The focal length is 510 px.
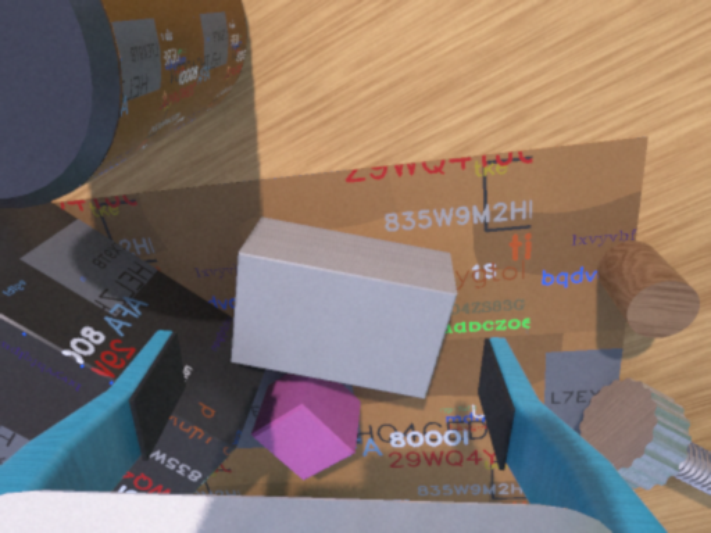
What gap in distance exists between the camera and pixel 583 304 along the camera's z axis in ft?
0.810

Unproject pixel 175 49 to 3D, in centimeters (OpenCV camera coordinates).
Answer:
(-4.8, -5.8, 13.8)

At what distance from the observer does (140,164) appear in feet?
0.766

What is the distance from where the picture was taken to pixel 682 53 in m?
0.194

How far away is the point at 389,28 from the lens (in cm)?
19.9

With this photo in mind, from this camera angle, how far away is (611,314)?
0.248 m

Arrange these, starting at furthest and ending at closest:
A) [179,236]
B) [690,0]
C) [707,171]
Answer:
[179,236] → [707,171] → [690,0]

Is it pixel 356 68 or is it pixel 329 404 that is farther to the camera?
pixel 329 404

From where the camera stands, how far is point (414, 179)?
22.5 centimetres

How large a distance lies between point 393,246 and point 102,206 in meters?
0.140

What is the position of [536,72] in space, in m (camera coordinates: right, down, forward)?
(0.071, -0.076, 0.202)

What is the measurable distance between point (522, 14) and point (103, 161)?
158mm

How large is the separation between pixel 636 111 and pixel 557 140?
0.102ft

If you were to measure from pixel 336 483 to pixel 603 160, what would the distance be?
239 millimetres

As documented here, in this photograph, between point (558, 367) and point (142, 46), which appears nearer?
point (142, 46)

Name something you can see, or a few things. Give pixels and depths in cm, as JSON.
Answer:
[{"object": "block", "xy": [342, 307], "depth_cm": 21.3}, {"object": "box", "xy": [93, 333], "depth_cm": 20.7}, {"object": "can", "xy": [104, 83], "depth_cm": 11.0}, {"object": "cylinder", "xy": [647, 290], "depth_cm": 20.0}, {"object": "bolt", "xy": [645, 436], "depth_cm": 23.0}]

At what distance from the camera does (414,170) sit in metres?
0.223

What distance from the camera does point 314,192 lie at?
0.761 ft
